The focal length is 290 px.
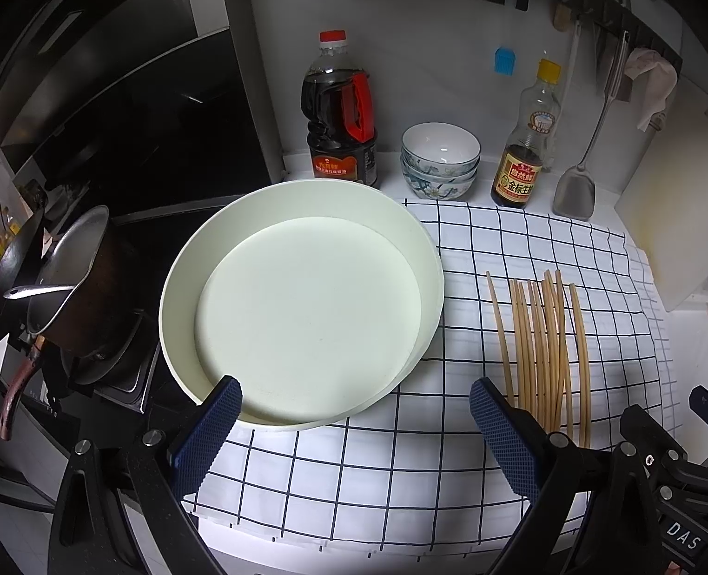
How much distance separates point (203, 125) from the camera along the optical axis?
33.5 centimetres

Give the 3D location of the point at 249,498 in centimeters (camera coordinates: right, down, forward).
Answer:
(-10.3, 20.5, 20.9)

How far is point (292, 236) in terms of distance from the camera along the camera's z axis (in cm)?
36.2

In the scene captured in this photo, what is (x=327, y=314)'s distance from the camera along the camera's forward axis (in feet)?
0.981

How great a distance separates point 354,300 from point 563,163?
477mm

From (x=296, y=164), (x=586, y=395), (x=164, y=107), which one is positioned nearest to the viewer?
(x=586, y=395)

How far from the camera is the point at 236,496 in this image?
20.9cm

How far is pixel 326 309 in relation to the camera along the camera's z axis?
0.992 ft

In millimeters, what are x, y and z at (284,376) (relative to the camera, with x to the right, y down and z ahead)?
(-68, 86, 262)

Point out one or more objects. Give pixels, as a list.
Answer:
- pot (76, 294)

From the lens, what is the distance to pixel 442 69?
1.047 feet

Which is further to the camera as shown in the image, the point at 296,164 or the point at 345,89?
the point at 296,164

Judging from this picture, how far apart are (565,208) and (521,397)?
334mm

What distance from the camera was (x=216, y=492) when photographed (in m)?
0.210

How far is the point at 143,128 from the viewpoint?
32.0 centimetres

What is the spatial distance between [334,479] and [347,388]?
92 mm

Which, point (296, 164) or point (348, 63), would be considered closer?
point (348, 63)

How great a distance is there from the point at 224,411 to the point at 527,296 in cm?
36.3
